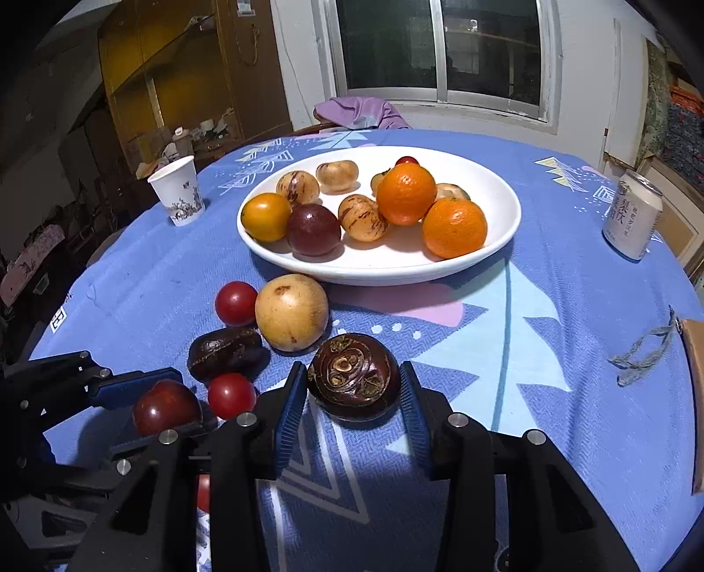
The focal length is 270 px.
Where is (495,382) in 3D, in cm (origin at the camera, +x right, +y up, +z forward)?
(7.8, -4.5, 13.0)

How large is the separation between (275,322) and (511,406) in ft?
0.442

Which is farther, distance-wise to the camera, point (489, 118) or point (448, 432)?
point (489, 118)

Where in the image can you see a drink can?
[632,214]

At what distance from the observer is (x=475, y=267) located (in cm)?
19.2

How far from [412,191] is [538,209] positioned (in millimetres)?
197

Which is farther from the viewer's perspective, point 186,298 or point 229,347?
point 186,298

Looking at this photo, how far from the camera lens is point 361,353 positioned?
0.114 metres

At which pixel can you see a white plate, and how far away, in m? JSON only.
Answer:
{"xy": [497, 206], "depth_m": 0.213}

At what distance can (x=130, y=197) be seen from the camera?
1.200 metres

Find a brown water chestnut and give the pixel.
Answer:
[354,375]

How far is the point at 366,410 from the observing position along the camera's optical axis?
10.7 centimetres

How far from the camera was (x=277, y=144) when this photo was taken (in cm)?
52.3

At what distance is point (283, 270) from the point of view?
21.2 cm

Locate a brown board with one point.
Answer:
[697, 396]

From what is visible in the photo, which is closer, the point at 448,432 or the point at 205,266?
the point at 448,432

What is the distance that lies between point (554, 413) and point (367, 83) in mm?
1593

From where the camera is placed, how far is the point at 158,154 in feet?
4.238

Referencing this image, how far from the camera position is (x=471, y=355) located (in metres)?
0.144

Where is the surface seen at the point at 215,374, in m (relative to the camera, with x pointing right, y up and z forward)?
(-0.072, -0.039, 0.124)

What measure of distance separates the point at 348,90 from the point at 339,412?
5.254 ft

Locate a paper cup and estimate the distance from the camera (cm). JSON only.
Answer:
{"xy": [177, 189], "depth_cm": 27.6}

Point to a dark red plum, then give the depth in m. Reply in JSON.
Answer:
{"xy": [166, 406], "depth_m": 0.099}
